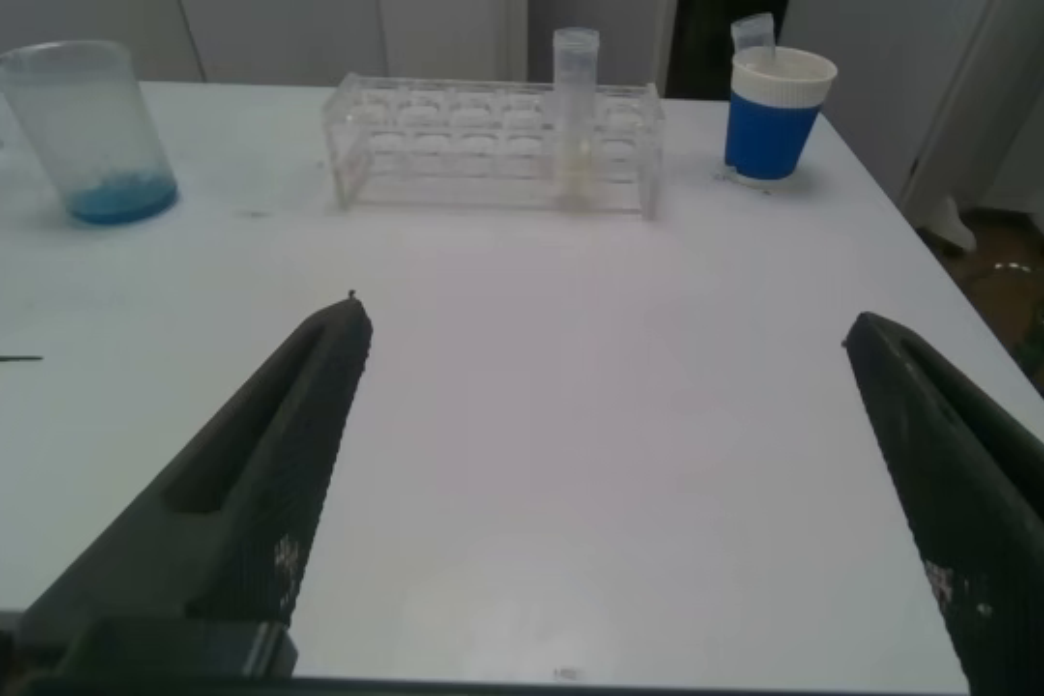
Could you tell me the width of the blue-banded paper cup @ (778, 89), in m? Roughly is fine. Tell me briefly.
The breadth of the blue-banded paper cup @ (778, 89) is about 0.06 meters.
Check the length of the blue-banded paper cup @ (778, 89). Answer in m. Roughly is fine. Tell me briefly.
The actual length of the blue-banded paper cup @ (778, 89) is close to 0.10 meters.
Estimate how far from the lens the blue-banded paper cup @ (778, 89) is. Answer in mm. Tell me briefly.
The blue-banded paper cup @ (778, 89) is at a depth of 457 millimeters.
